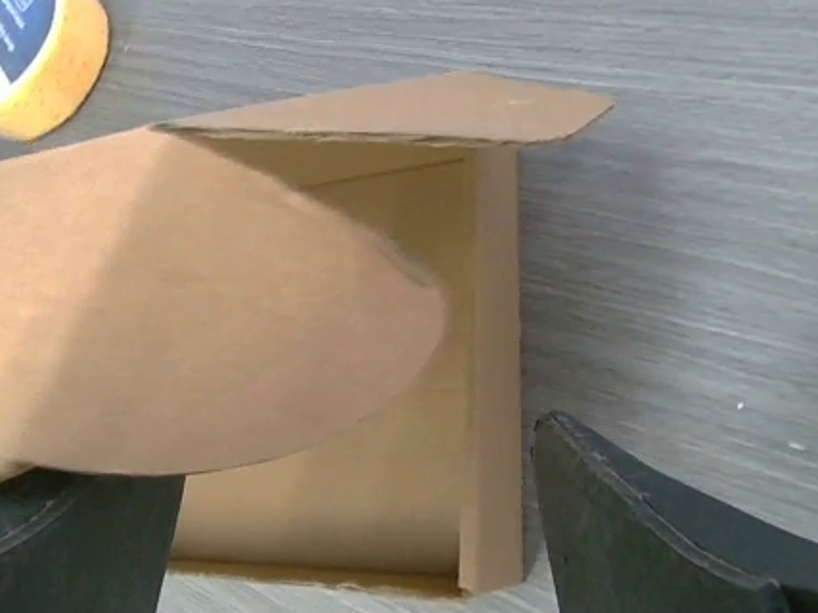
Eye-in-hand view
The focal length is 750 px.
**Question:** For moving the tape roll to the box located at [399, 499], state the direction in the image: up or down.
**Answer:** down

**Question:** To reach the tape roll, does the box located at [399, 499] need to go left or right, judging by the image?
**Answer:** left

